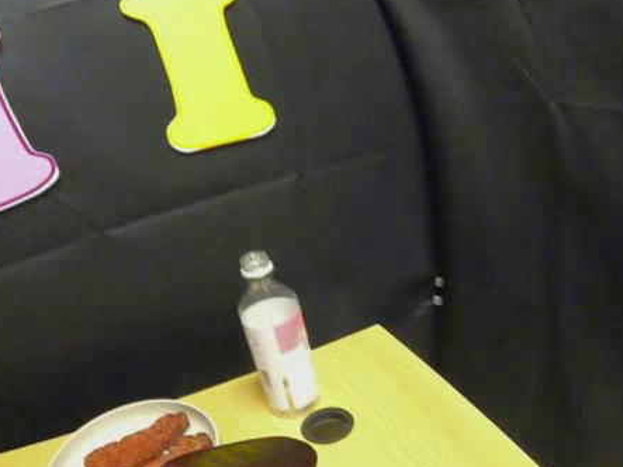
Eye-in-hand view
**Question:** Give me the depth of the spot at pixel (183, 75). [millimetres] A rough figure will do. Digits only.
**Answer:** 599

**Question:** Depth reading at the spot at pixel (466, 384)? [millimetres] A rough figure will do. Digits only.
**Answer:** 898

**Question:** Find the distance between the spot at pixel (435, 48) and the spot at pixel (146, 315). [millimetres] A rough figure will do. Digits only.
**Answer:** 701

